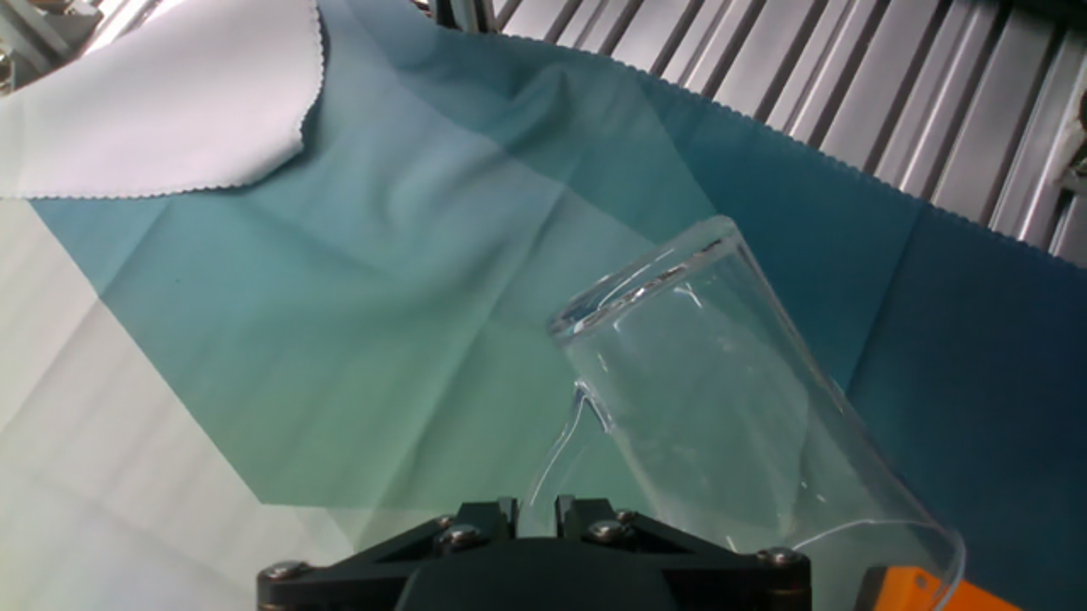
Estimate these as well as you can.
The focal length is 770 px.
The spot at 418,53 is 0.022 m above the table.
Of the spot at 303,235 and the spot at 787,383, the spot at 303,235 is lower.
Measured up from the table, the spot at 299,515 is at 0.000 m.
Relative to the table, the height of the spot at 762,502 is 0.028 m.
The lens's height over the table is 0.465 m.
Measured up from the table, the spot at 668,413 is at 0.026 m.
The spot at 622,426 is 0.015 m above the table.
